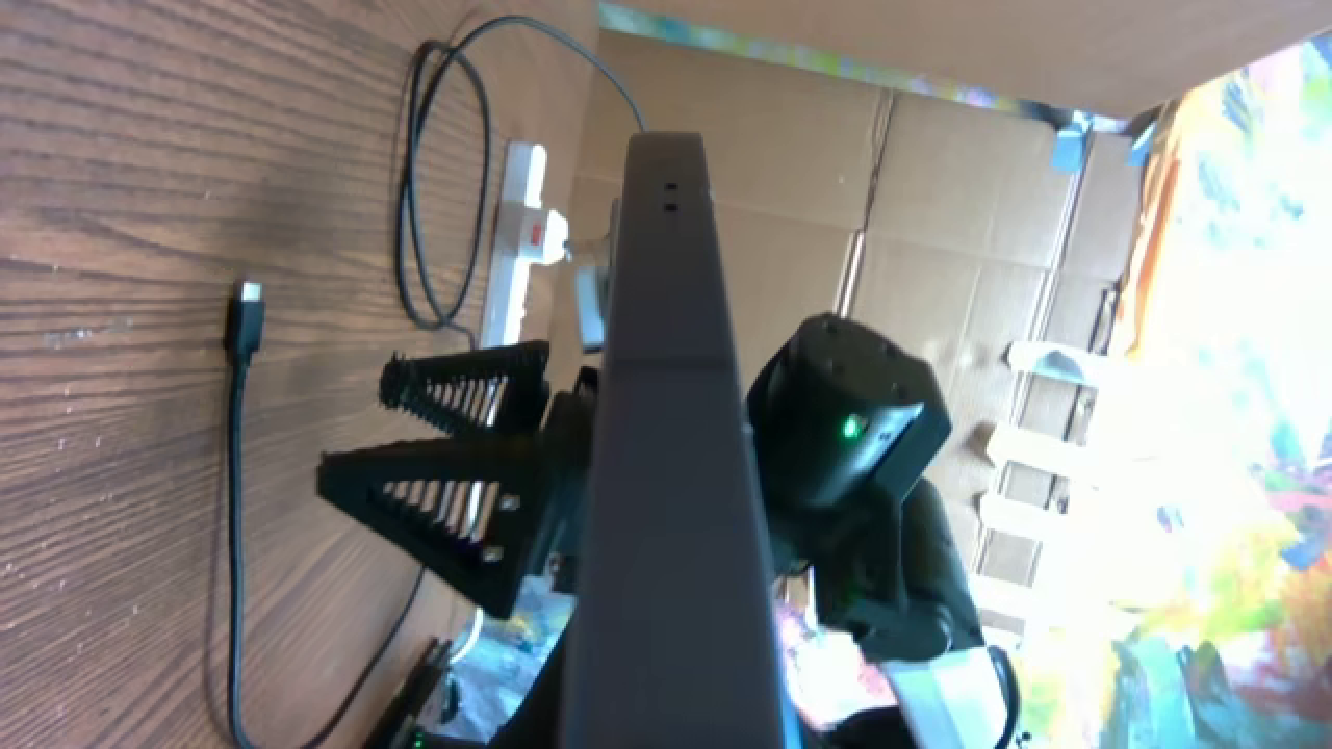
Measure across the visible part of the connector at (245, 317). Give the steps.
True size ≈ 3.4 cm
Edge pixels: (238, 365), (251, 281)
Size in pixels = √((251 − 238)² + (365 − 281)²) = 85 px
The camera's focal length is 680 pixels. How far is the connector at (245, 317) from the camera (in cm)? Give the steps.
Distance from the camera = focal length × true size ÷ size in pixels = 680 × 3.4 ÷ 85 = 27.2 cm
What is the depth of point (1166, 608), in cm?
112.3
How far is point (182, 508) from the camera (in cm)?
24.9
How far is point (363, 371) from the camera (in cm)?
38.9
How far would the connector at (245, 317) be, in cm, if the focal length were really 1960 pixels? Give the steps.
Distance from the camera = focal length × true size ÷ size in pixels = 1960 × 3.4 ÷ 85 = 78.4 cm
